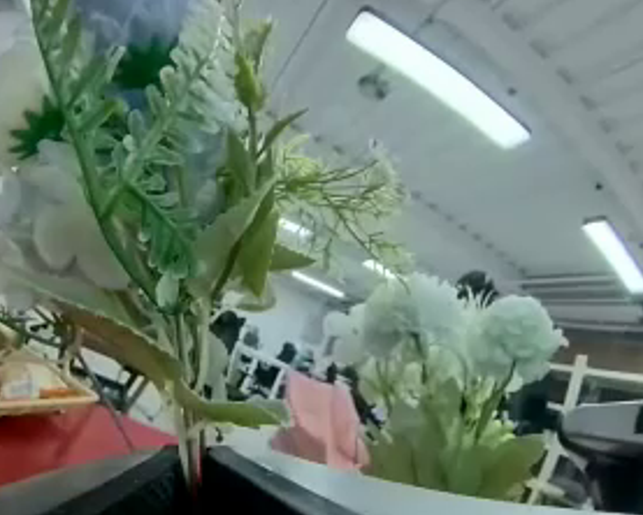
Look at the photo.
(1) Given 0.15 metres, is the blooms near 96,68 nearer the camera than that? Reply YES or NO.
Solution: YES
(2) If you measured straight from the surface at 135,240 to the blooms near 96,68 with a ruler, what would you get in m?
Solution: 0.05 metres
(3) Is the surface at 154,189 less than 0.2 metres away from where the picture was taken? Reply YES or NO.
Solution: YES
